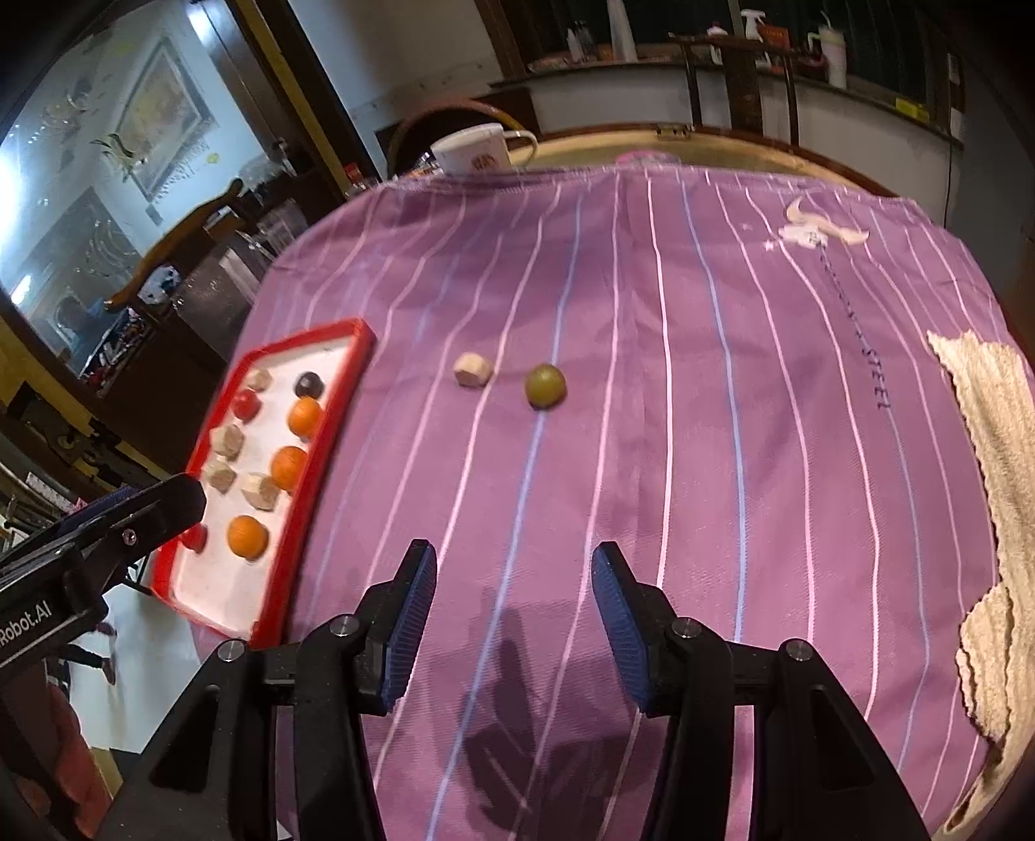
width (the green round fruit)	27 millimeters
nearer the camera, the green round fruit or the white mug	the green round fruit
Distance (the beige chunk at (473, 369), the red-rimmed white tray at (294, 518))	164 millimeters
